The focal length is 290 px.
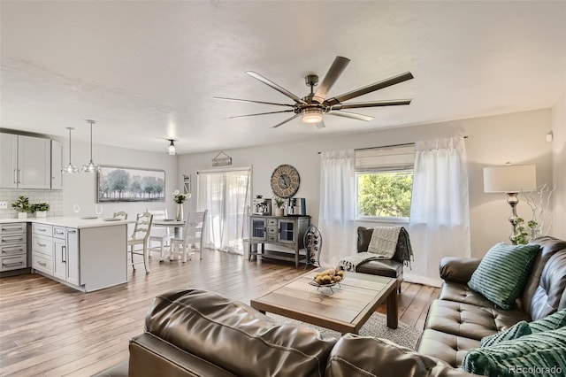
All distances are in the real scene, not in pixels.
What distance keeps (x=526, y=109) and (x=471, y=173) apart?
97 cm

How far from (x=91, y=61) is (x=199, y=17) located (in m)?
1.20

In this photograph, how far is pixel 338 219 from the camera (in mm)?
5086

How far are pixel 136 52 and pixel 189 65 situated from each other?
0.39 meters

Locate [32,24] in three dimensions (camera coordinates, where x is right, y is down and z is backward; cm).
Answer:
(-159, -104, -186)

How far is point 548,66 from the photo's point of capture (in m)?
2.47

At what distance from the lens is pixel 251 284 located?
4219 mm

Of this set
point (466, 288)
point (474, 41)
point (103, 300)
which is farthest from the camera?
point (103, 300)

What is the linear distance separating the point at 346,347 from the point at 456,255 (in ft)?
13.5

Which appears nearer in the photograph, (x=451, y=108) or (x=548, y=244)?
(x=548, y=244)

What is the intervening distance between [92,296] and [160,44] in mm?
3239

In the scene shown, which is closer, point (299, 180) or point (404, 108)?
point (404, 108)

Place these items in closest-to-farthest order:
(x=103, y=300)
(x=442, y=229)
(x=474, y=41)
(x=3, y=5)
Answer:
(x=3, y=5) < (x=474, y=41) < (x=103, y=300) < (x=442, y=229)

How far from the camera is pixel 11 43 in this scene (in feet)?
6.83

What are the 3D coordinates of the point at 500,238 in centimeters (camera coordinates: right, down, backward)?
(287, 66, -387)

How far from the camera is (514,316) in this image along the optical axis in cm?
198

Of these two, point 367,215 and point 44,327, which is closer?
point 44,327

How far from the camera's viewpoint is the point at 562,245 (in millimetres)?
2090

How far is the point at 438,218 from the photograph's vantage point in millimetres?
4203

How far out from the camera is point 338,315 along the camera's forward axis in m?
2.06

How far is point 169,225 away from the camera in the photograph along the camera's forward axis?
17.9 feet

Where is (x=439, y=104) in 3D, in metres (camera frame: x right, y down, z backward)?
(1.86, -1.00, -3.49)

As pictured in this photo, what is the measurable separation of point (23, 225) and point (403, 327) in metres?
5.70
